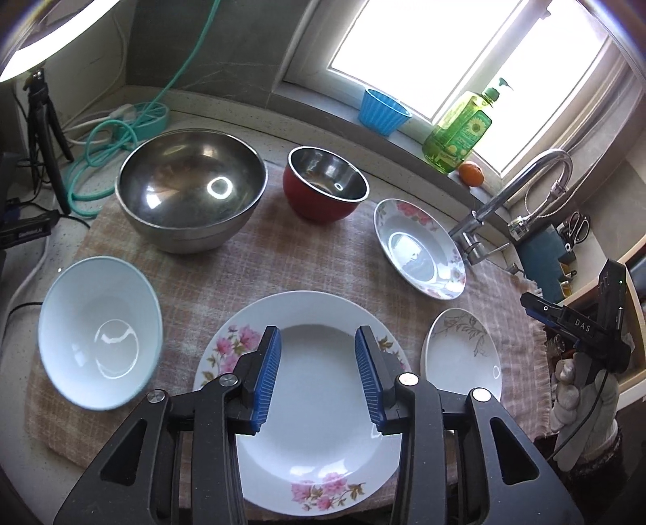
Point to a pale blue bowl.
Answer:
(99, 333)

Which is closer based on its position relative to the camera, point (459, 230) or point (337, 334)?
point (337, 334)

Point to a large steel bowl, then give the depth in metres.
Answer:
[190, 190], 0.221 metres

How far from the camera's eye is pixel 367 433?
0.191 m

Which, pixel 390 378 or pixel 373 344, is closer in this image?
pixel 390 378

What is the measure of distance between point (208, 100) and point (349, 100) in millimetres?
311

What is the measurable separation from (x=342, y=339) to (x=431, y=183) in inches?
18.15

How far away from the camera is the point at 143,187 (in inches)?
7.29

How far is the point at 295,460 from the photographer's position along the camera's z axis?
0.156 meters

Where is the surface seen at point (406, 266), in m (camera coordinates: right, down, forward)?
(0.127, -0.002, 0.342)

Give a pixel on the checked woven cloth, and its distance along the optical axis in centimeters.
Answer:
(323, 263), 28.5 centimeters

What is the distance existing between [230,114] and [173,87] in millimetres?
156

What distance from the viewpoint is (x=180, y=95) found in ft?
1.165

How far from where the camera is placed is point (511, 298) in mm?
462

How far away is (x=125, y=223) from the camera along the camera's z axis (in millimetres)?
205

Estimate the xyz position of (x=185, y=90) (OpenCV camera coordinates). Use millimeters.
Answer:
(-271, -363, 357)

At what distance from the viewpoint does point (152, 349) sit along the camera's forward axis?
0.427 ft

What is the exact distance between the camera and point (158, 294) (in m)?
0.194

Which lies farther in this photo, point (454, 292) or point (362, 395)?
point (454, 292)

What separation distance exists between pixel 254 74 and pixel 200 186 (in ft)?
0.979
